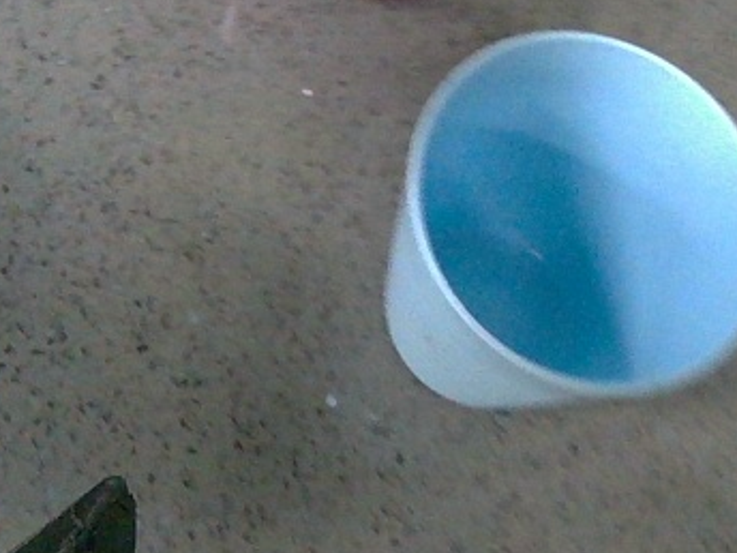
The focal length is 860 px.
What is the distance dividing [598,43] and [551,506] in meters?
0.12

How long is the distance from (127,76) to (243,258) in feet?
0.21

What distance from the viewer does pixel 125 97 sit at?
244mm

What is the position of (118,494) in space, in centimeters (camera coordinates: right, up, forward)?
(-2.8, -2.4, 9.5)

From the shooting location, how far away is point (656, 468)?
237mm

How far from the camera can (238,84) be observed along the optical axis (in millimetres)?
253

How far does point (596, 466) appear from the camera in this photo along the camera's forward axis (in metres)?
0.23

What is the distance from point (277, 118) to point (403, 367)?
8.1 cm

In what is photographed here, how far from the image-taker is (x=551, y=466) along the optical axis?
0.757 ft

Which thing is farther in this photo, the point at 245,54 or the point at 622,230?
the point at 245,54

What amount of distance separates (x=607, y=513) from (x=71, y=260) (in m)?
0.16

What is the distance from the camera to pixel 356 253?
0.24m

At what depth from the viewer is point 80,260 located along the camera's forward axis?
0.23m

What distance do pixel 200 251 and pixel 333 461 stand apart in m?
0.07

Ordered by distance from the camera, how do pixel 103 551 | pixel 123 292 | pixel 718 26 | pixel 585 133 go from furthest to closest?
pixel 718 26 → pixel 123 292 → pixel 585 133 → pixel 103 551

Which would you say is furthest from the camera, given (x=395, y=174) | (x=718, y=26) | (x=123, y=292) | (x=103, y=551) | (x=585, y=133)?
(x=718, y=26)

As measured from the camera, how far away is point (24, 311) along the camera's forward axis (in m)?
0.22

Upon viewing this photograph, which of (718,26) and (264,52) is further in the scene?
(718,26)

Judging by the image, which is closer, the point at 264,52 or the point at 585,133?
the point at 585,133

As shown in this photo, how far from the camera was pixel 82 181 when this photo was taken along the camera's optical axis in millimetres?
234

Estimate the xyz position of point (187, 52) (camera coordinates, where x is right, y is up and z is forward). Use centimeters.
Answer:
(-5.2, 6.5, 25.3)

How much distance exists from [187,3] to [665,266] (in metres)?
0.16

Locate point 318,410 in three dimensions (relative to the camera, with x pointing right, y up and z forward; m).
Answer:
(-0.013, -0.035, 0.224)
